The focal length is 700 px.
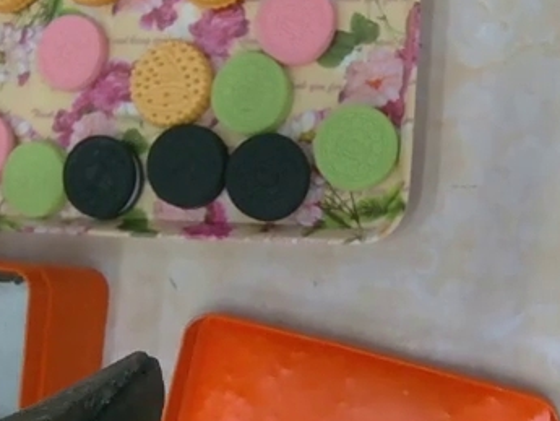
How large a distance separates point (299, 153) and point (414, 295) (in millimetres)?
94

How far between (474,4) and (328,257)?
15.3 centimetres

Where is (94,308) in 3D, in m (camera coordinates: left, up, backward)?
(0.101, -0.055, -0.408)

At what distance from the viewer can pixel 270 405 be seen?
1.235 feet

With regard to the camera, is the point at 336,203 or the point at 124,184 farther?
the point at 124,184

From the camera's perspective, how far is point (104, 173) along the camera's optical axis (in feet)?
1.348

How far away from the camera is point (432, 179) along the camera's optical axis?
36.0cm

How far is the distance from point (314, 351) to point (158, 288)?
0.099 metres

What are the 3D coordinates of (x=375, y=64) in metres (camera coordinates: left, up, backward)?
(-0.052, 0.077, -0.374)

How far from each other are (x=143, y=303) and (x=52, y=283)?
0.177 feet

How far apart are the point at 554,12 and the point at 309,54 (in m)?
0.128

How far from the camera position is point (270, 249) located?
38.8 cm

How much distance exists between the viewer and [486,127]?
1.157 ft

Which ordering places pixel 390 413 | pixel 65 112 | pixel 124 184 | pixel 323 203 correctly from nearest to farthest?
pixel 390 413
pixel 323 203
pixel 124 184
pixel 65 112

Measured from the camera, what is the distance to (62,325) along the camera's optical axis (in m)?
0.383

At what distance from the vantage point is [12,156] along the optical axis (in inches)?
17.38

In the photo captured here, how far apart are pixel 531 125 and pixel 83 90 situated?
0.844 ft

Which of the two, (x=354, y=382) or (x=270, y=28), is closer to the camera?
(x=354, y=382)

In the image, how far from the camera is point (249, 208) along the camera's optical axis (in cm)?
37.8

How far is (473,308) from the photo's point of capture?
13.53 inches

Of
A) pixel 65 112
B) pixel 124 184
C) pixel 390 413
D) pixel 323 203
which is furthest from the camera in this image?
pixel 65 112

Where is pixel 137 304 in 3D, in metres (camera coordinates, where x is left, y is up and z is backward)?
(0.079, -0.054, -0.414)

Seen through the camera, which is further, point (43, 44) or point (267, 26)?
point (43, 44)
